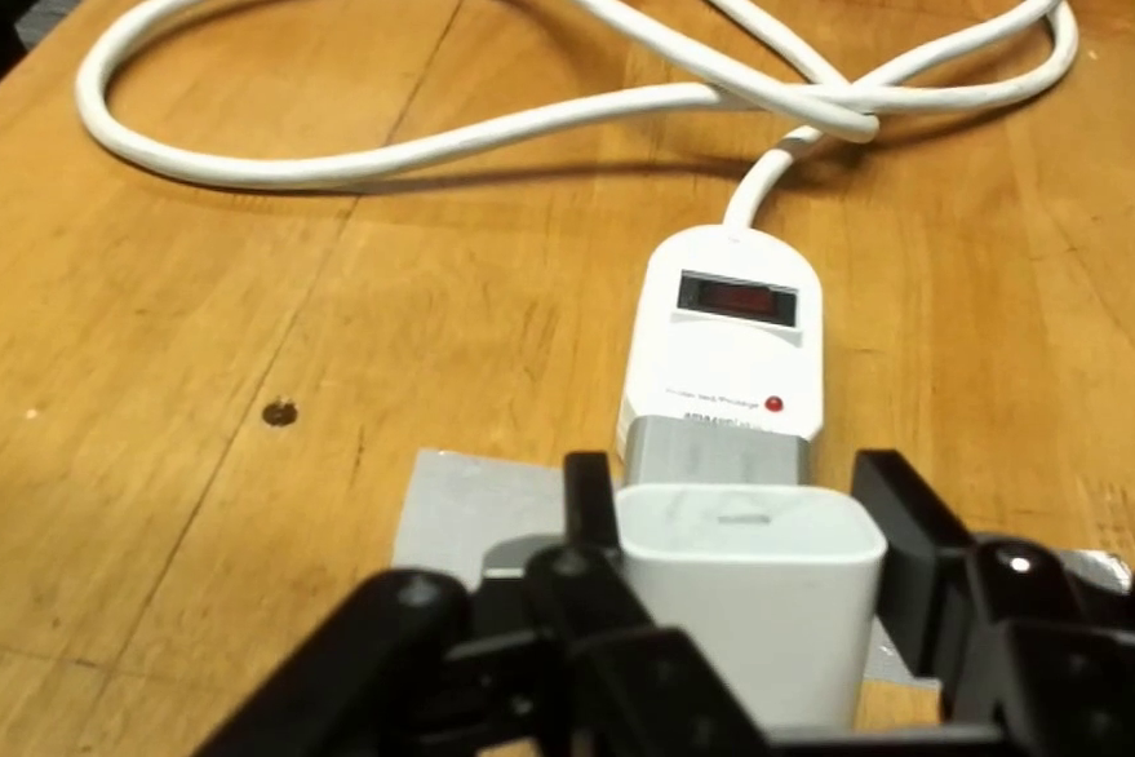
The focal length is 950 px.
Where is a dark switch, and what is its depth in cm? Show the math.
Location: (739, 297)
Edge pixels: (680, 289), (796, 308)
Span in the image = √((796 − 680)² + (308 − 289)²) = 118 px
True span ≈ 3.2 cm
Depth = focal length × true span ÷ span in the image = 950 × 3.2 ÷ 118 = 25.8 cm
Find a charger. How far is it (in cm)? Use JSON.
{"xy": [759, 583], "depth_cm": 14.9}
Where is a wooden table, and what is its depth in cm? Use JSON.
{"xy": [83, 389], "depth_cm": 26.5}
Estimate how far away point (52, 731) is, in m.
0.206
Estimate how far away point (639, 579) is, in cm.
15.0
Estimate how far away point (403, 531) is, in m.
0.244
